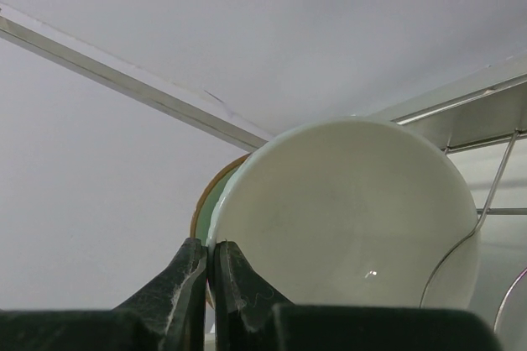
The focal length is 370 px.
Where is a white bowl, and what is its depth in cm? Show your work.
Position in the image: (345, 211)
Edge pixels: (215, 207), (477, 215)
Size in the image = √((477 − 215)² + (215 − 207)²) = 262 px
Real size ≈ 11.1 cm
Depth = focal length × real size ÷ size in the image = 370 × 11.1 ÷ 262 = 15.7 cm
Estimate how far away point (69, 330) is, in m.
0.032
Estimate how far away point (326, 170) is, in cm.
15.4
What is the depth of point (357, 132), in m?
0.142
